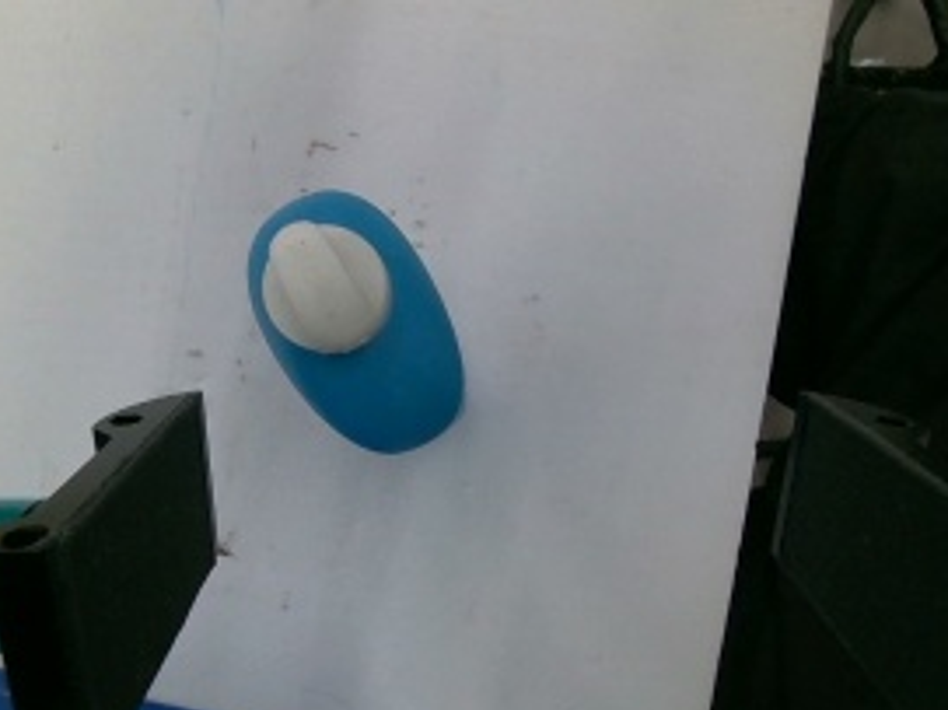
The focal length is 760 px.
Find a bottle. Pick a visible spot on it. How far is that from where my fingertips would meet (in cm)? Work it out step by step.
Where the fingertips would meet: at (495, 470), depth ≈ 11.4 cm
Bottle: at (362, 327), depth ≈ 19.6 cm
Ahead = object depth - fingertip depth = 19.6 - 11.4 = 8.2 cm
Right of the fingertips ≈ -2.7 cm
Down from the fingertips ≈ -3.2 cm
Total distance = √(ahead² + right² + down²) = √(8.2² + (-2.7)² + (-3.2)²) = 9.2 cm
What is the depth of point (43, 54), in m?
0.392
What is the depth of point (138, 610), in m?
0.083
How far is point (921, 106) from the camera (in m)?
0.418
